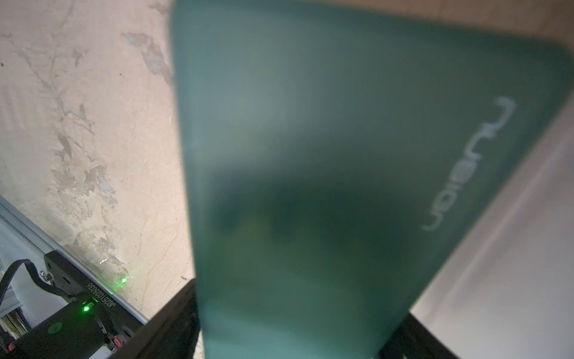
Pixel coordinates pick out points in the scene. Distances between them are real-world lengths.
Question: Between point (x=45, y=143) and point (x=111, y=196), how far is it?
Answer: ~9.1 cm.

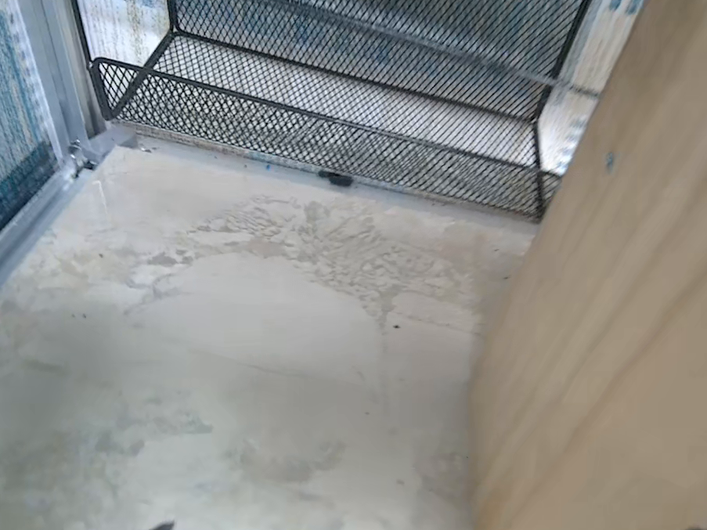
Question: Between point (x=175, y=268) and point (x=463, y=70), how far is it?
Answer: ~27.1 cm.

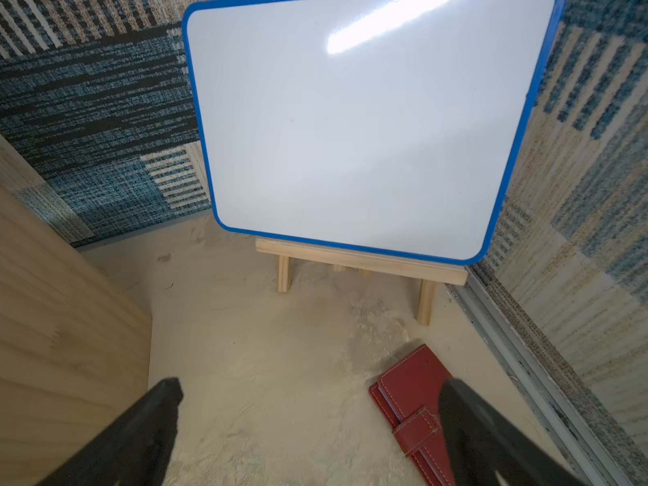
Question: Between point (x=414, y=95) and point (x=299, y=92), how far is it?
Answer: ~9.9 cm.

